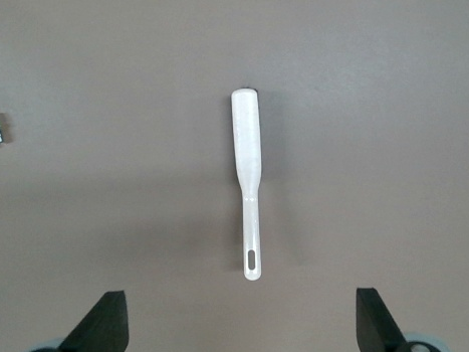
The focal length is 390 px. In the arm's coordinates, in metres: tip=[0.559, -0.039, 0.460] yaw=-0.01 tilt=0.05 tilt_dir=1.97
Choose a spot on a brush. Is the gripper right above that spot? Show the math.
Brush: pixel (248, 182)
Going straight down, the gripper lands at: (263, 170)
Offset right in the image ≈ -0.022 m
Offset up in the image ≈ -0.011 m
Image right, in the arm's axes = (cos(yaw), sin(yaw)) = (cos(-0.01), sin(-0.01)) = (1.000, -0.010)
Image up, in the arm's axes = (-sin(yaw), cos(yaw)) = (0.010, 1.000)
Move = offset right · image right + offset up · image up = -0.022 · (1.000, -0.010) + (-0.011) · (0.010, 1.000) = (-0.022, -0.011) m
New position = tip + move = (0.559, -0.039) + (-0.022, -0.011) = (0.537, -0.050) m
Distance to move = √((-0.022)² + (-0.011)²) = 0.025 m
Lined up (within 0.02 m)? 0.025 ≥ 0.02, so no
